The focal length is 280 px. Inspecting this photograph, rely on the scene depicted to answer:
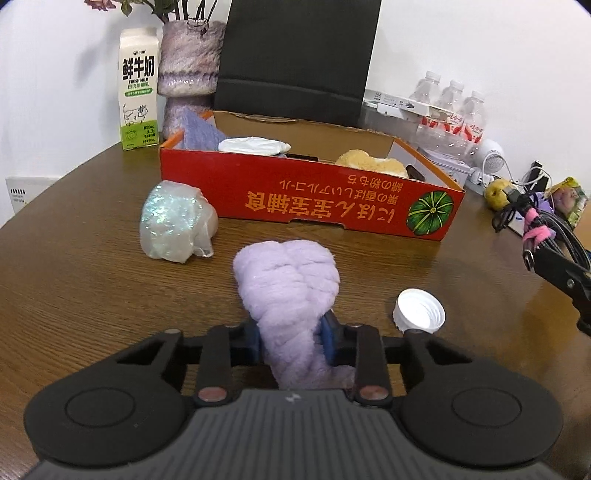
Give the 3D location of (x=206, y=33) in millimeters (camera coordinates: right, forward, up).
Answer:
(-148, 347, 362)

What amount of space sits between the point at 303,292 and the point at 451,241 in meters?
0.273

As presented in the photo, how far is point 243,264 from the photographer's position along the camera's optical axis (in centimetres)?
14.1

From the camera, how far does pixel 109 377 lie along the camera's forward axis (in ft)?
0.183

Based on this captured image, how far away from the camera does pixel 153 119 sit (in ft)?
1.362

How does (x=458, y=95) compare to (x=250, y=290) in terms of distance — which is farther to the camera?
(x=458, y=95)

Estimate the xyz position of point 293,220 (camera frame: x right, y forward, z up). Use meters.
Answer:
(0.000, 0.287, 0.026)

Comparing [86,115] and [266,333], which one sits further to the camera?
[86,115]

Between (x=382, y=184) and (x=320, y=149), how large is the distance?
0.228 m

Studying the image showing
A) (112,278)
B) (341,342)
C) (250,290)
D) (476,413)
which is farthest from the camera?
(112,278)

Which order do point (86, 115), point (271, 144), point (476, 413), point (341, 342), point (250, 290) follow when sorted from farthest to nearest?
point (86, 115), point (271, 144), point (250, 290), point (341, 342), point (476, 413)

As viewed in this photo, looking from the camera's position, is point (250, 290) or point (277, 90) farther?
point (277, 90)

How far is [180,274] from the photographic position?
0.660 feet

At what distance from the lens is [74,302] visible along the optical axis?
0.509 ft

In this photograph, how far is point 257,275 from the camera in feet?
0.428

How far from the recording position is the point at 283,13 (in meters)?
0.332

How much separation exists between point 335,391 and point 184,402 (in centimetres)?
3.7

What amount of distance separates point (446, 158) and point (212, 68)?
0.459 metres

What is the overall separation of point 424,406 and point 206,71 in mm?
516

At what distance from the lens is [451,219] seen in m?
0.284

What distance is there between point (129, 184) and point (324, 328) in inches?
12.69

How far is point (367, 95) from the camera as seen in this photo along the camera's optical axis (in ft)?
1.432

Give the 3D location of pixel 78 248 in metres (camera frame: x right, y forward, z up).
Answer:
(-0.202, 0.201, -0.002)
